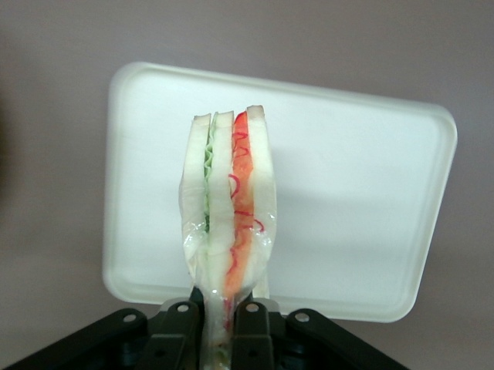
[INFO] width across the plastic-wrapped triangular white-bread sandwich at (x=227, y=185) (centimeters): 4.3
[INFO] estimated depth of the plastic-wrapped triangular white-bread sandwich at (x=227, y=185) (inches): 5.5
